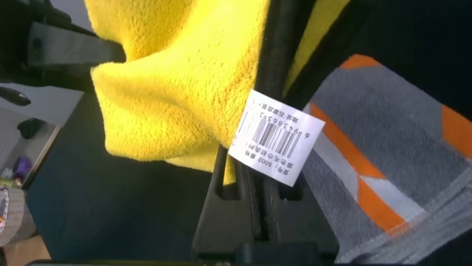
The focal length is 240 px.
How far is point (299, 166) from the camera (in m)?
0.07
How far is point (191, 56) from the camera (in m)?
0.11
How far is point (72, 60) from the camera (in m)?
0.16
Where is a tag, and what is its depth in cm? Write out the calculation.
Position in the image: (279, 137)
Edges: (240, 123), (308, 155)
Span in the image = √((308 − 240)² + (155 − 123)²) = 75 px
Real span ≈ 2.5 cm
Depth = focal length × real span / span in the image = 240 × 2.5 / 75 = 8.0 cm
